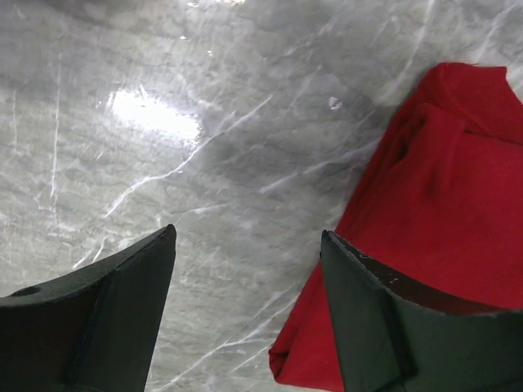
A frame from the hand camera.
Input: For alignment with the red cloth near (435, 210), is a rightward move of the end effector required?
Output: Yep
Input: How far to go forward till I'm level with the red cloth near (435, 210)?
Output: 0.03 metres
